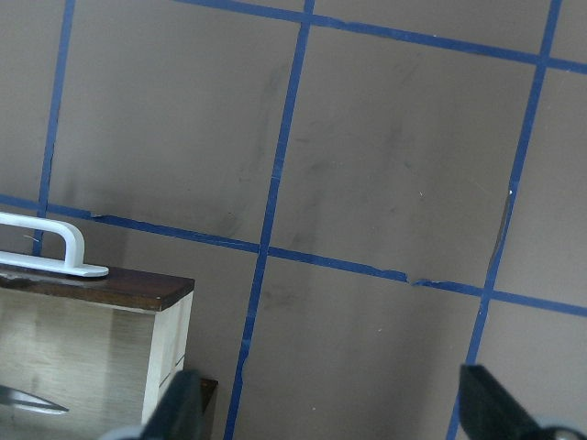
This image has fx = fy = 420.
How far is it, along the gripper's heading, from the fingertips to the handle, in millimeters?
=> 146 mm
Need to align with the handle: what's my horizontal and vertical correction, in millimeters?
=> 172 mm left, then 12 mm up
